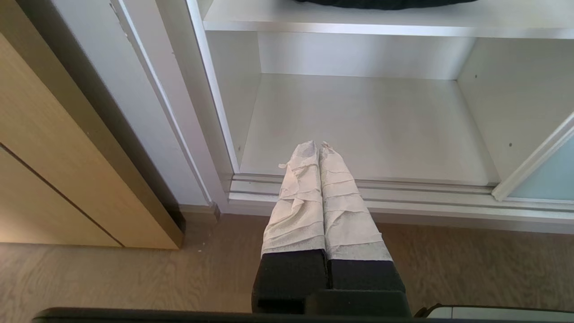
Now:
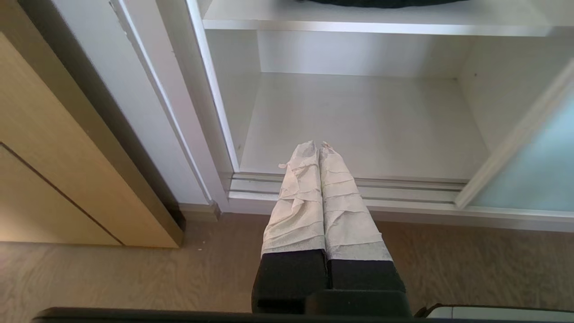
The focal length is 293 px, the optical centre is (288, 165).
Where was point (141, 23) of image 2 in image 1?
[141, 25]
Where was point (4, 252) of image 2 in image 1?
[4, 253]
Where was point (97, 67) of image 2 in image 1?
[97, 68]
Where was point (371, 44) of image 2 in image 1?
[371, 45]
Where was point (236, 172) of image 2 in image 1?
[236, 173]
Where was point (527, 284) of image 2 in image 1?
[528, 286]
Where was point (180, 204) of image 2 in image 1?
[180, 206]
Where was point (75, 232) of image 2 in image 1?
[75, 233]
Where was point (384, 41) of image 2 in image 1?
[385, 42]
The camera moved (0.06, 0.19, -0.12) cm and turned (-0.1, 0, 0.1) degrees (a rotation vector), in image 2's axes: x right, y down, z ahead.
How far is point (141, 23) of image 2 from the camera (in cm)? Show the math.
In image 1: (141, 25)
Lens distortion: small
With the camera's turn undone = (141, 25) rotated by (0.1, 0, -0.1) degrees = (141, 25)
Parallax in y = 25 - 23 = 2 px, too small to triangulate
Depth: about 40.9 cm
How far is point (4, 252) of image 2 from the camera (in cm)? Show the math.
In image 1: (4, 253)
Lens distortion: small
With the camera's turn undone = (4, 253) rotated by (0.1, 0, -0.1) degrees = (4, 253)
Parallax in y = 253 - 252 = 1 px, too small to triangulate
Depth: about 89.0 cm
